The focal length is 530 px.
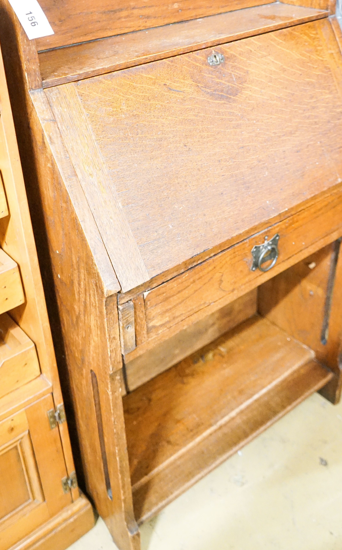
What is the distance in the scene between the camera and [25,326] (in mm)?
1221

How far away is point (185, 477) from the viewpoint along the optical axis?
1541 mm

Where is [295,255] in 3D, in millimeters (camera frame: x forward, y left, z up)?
(1333, -314, 51)

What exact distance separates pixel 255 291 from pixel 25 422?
3.63ft

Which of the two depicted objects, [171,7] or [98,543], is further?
[98,543]

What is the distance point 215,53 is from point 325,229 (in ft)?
1.75

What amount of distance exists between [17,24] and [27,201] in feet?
1.06

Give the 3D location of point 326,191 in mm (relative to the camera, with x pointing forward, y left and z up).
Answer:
(1293, -383, 205)

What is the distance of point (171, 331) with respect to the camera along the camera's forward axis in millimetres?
1118

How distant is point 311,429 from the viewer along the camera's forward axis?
1.83 m

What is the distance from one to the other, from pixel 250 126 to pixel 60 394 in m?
0.77

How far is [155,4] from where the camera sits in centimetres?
123

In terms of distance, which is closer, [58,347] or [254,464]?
[58,347]

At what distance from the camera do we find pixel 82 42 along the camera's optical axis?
1146 mm

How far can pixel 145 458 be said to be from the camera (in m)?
1.58

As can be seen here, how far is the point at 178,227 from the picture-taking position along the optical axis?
1032 millimetres

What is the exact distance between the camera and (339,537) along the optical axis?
1.53 metres

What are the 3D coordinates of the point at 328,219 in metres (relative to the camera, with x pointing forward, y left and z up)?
(1.37, -0.41, 0.15)

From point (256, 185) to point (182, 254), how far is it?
0.27 metres

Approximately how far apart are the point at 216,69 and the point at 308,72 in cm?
31

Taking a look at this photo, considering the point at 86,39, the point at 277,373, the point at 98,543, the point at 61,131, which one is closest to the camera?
the point at 61,131

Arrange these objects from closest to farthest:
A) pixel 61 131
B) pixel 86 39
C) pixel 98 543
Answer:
pixel 61 131
pixel 86 39
pixel 98 543

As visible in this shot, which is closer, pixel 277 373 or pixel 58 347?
pixel 58 347
